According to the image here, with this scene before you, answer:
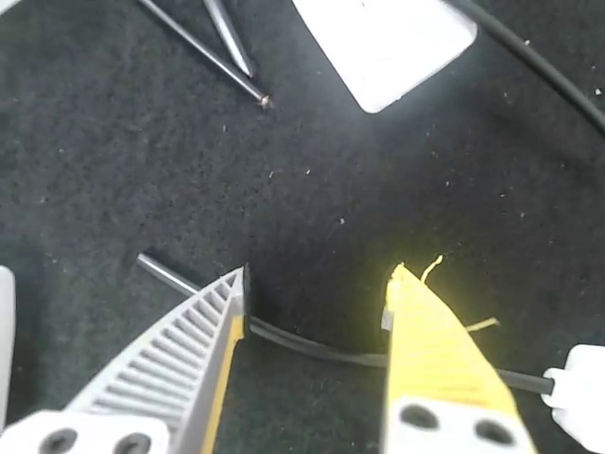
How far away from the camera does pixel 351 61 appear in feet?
0.352

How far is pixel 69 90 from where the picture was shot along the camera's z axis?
0.114 m

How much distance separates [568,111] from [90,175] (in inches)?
5.49

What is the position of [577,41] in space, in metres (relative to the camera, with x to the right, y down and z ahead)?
(0.085, -0.054, 0.128)

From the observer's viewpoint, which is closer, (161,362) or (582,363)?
(161,362)

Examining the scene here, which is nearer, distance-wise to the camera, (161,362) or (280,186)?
(161,362)

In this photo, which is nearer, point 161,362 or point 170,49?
point 161,362

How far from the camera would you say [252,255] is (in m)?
0.123

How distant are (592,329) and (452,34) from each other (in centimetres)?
10.3

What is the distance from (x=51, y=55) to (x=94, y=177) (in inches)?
1.31

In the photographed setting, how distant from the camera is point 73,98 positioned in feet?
0.376

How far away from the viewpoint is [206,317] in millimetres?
100

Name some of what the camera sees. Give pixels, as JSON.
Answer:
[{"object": "black cable", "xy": [312, 345]}]

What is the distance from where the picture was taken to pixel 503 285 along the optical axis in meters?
0.131

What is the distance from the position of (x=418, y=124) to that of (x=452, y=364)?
6.8cm

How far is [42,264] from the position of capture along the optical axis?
0.118 metres

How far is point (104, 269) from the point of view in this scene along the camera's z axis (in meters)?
0.119

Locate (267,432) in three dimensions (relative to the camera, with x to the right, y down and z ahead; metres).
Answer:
(-0.007, 0.063, 0.128)
